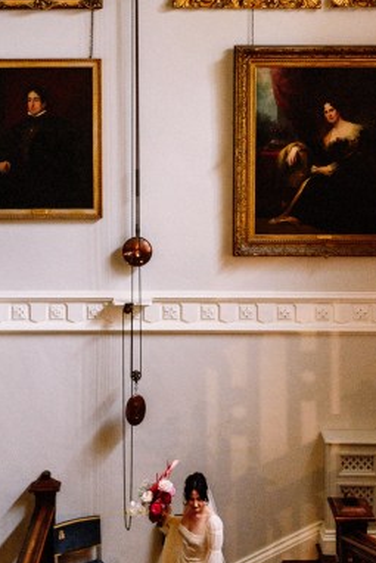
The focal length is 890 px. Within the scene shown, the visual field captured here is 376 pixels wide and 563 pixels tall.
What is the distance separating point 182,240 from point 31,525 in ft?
8.39

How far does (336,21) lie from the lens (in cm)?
721

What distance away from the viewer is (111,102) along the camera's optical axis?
23.9 feet

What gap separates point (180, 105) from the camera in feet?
23.9

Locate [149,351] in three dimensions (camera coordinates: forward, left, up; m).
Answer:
(7.54, 0.32, -0.59)

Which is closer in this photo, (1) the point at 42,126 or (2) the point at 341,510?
(2) the point at 341,510

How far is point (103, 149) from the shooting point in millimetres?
7313

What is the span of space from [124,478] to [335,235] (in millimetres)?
2704

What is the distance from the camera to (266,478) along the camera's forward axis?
25.0ft

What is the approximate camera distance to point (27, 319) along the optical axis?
24.4 feet

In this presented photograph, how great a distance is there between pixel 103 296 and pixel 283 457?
2.03m

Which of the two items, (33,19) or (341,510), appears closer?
(341,510)

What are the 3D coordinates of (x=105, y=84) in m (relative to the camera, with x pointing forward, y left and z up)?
(7.26, 0.69, 1.64)

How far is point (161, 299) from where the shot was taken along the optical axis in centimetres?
746

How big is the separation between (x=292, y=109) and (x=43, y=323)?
274 centimetres

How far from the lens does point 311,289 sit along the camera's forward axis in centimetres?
748

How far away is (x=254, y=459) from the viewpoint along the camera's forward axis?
7596mm

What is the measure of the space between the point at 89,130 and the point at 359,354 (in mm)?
2939

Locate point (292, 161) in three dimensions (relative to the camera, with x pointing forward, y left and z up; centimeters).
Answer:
(731, -87, 100)

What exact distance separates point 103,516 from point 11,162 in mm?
3070
